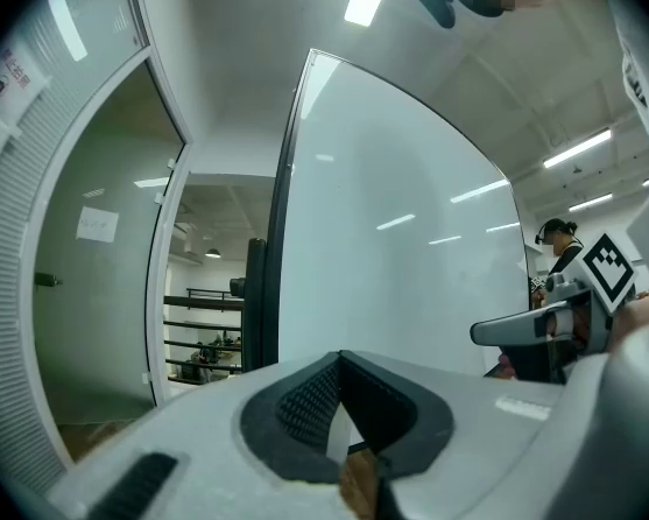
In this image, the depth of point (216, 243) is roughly 425.4 cm.
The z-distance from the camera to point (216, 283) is 438.9 cm.
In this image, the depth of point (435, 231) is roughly 31.8 cm.
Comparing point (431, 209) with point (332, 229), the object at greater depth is point (431, 209).
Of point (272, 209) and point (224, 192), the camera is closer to point (272, 209).
